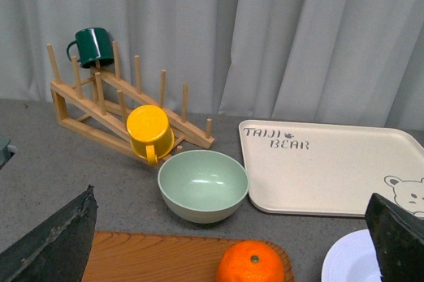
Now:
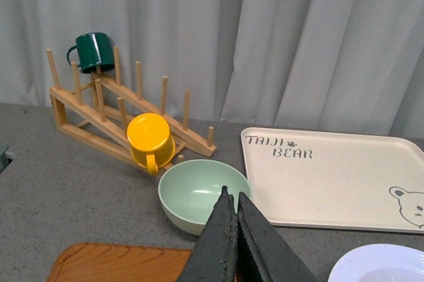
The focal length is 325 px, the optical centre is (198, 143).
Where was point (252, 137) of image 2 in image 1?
[249, 129]
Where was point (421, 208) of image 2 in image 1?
[415, 196]
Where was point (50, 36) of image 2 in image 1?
[50, 31]
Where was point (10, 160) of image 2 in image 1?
[13, 153]
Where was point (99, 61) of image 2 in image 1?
[98, 56]
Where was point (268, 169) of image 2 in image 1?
[265, 160]
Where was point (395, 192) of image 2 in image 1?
[390, 181]
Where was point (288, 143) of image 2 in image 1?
[285, 135]
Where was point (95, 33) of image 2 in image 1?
[94, 28]
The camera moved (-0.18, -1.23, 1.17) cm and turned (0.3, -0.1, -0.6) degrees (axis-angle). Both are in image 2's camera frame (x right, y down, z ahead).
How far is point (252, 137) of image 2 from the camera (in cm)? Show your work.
In image 1: (249, 129)
Lens distortion: small
Without the rotation = (249, 129) rotated by (-0.3, 0.1, 0.6) degrees = (250, 131)
Parallax in y = 131 - 137 = -6 px, too small to triangulate
Depth: about 70.4 cm
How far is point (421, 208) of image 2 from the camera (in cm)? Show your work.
In image 1: (415, 196)
Lens distortion: small
Without the rotation = (415, 196) rotated by (-0.3, 0.1, 0.6) degrees = (415, 200)
Parallax in y = 200 - 208 = -8 px, too small to triangulate
Depth: about 54.7 cm
